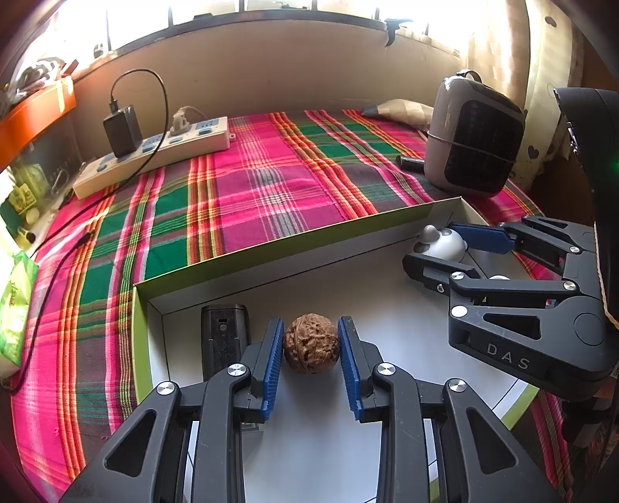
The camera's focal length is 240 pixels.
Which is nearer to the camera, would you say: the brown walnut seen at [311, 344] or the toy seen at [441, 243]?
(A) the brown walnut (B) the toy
(A) the brown walnut
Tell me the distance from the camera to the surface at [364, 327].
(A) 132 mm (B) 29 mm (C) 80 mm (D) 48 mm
(A) 132 mm
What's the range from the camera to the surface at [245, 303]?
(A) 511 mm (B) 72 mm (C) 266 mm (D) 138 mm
(D) 138 mm
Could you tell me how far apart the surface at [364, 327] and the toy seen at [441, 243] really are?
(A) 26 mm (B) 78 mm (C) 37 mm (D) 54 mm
(B) 78 mm
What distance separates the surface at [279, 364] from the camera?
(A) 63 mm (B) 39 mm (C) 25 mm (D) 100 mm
(D) 100 mm
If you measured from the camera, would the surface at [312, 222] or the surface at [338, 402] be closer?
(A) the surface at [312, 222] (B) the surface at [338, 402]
(B) the surface at [338, 402]
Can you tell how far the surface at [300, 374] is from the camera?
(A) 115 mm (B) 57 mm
(A) 115 mm
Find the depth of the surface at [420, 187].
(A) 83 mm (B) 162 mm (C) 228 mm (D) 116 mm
(C) 228 mm
